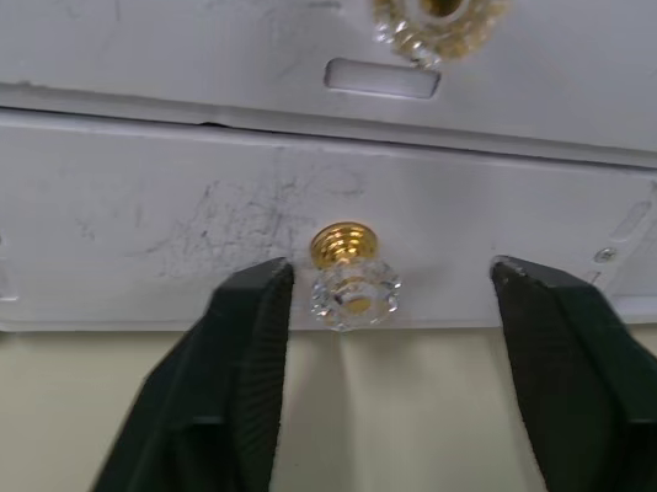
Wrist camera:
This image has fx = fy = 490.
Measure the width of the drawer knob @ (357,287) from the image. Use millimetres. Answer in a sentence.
The physical width of the drawer knob @ (357,287) comes out to 14 mm.

